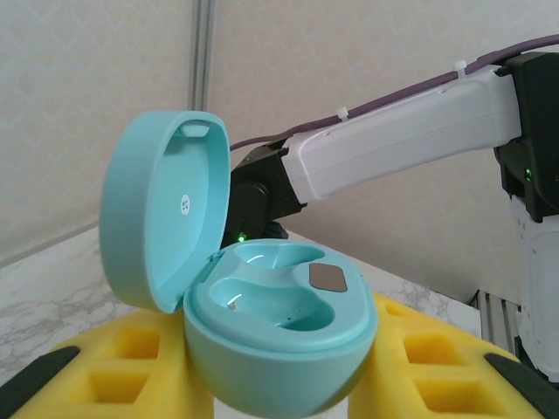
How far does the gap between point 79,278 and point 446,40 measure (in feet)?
2.366

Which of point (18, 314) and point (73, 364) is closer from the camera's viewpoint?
point (73, 364)

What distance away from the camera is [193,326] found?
60 mm

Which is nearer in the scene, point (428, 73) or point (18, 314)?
point (18, 314)

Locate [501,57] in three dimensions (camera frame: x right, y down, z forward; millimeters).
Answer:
(173, -117, 261)

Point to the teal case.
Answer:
[279, 323]

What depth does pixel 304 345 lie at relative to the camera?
5.4 cm

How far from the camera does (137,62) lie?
65.0 cm

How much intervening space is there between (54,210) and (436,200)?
72.0cm

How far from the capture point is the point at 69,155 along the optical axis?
0.595 metres

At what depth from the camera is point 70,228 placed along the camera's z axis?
0.654 m

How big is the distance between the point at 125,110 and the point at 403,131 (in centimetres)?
58.0

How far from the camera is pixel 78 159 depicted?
2.010 feet

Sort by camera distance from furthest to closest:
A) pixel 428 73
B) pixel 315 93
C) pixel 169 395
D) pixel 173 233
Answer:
pixel 315 93 → pixel 428 73 → pixel 173 233 → pixel 169 395

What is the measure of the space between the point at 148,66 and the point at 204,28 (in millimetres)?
164

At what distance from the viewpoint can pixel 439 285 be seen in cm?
72.7

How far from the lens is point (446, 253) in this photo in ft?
2.294

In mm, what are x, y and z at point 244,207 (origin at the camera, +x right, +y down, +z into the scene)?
(-29, -1, 305)
